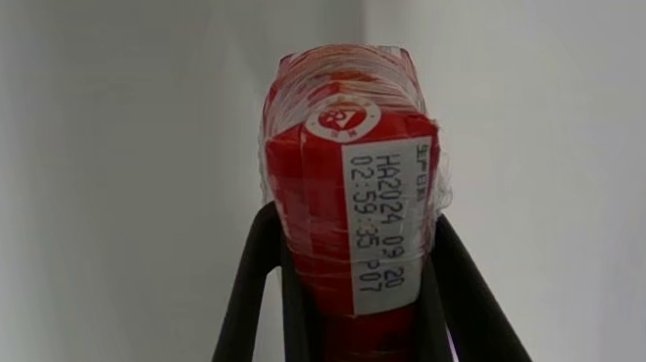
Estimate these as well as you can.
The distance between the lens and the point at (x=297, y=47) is 0.218 m.
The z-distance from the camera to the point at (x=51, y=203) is 0.226 m.
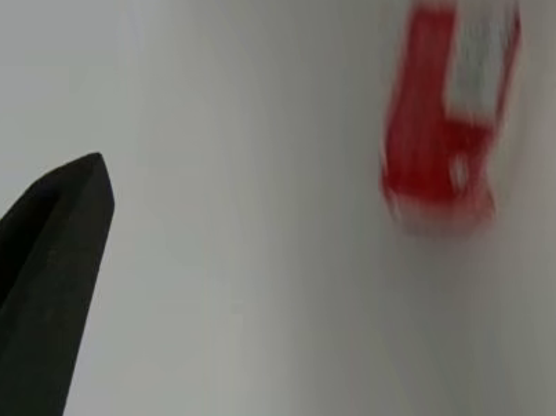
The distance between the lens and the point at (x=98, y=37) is 0.314 m.
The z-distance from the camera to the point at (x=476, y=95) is 0.199 m.
